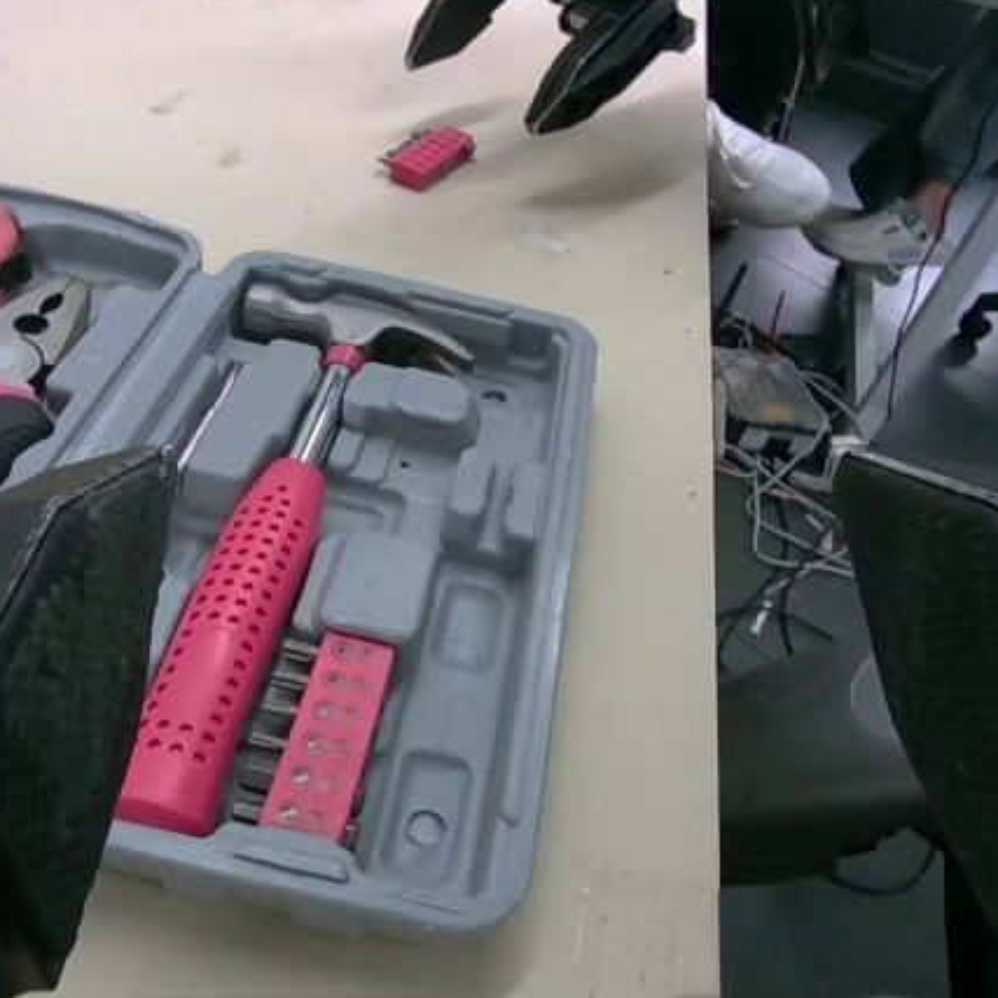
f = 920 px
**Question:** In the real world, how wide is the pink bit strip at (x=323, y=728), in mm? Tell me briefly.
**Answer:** Around 17 mm, I'd say.

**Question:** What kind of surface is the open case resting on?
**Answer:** It is resting on a cream-colored tabletop with a few marks on it.

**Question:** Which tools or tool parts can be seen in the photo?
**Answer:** A claw hammer, pliers and screwdriver bits.

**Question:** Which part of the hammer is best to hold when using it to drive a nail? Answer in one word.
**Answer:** Handle

